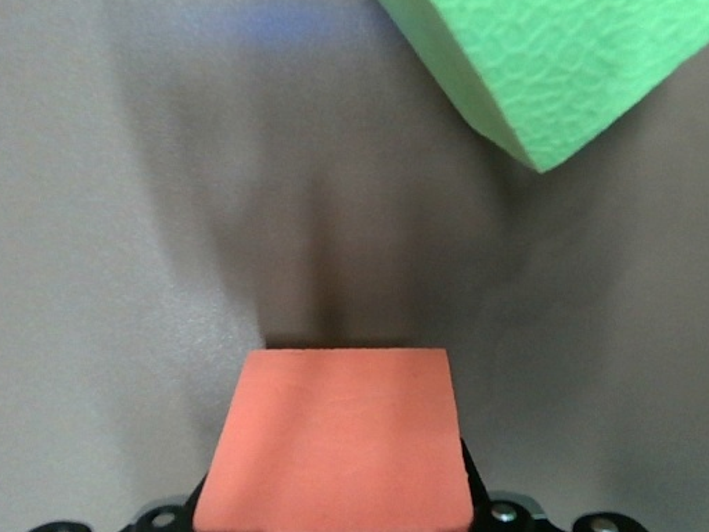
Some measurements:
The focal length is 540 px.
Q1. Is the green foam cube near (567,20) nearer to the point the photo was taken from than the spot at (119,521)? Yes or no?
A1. yes

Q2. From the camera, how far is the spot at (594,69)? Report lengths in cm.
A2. Depth: 8.7 cm.

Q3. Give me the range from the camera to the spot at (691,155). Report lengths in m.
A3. Somewhere near 0.158 m.

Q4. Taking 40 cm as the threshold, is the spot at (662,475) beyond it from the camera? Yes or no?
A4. no

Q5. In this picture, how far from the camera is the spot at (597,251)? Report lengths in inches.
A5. It's roughly 6.7 in from the lens.

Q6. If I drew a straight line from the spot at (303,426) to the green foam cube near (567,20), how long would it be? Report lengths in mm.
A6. 100 mm

